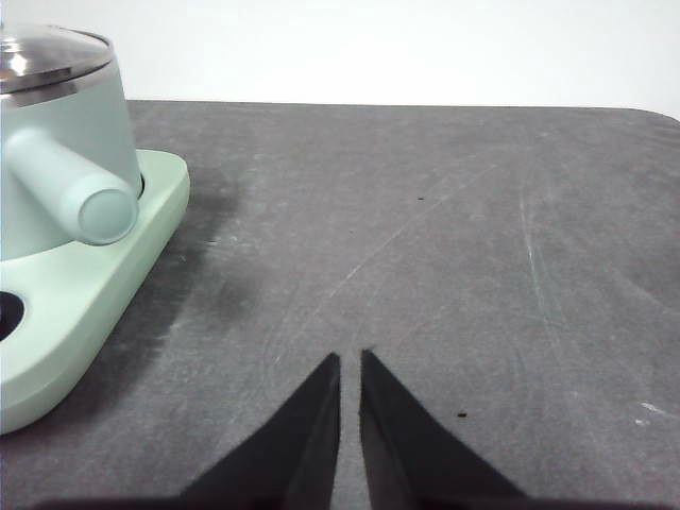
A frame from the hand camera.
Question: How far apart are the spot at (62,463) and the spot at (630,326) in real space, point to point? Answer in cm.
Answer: 33.0 cm

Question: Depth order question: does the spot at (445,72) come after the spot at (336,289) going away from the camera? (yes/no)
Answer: Yes

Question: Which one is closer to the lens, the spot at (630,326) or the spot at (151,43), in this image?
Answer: The spot at (630,326)

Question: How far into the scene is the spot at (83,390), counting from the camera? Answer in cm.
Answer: 25.9 cm

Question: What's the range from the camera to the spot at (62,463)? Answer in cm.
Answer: 22.4 cm

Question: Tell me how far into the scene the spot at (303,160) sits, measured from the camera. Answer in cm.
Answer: 52.1 cm

